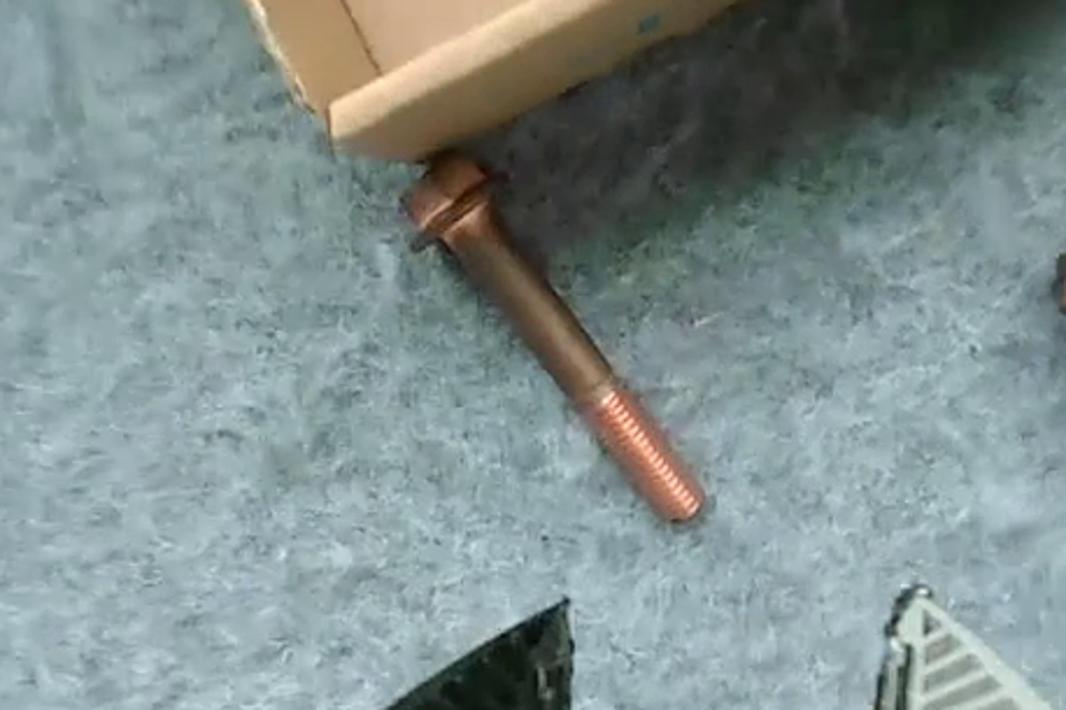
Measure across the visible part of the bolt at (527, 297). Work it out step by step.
Physical size ≈ 7.5 cm
Endpoints: (426, 170), (699, 512)
Apparent size = √((699 - 426)² + (512 - 170)²) = 438 px
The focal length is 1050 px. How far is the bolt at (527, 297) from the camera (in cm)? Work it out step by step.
Distance from the camera = focal length × physical size / apparent size = 1050 × 7.5 / 438 = 18.0 cm
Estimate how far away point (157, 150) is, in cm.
18.6
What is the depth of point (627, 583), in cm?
19.9
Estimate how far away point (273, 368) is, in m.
0.193
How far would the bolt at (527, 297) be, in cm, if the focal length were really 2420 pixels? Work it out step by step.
Distance from the camera = focal length × physical size / apparent size = 2420 × 7.5 / 438 = 41.4 cm
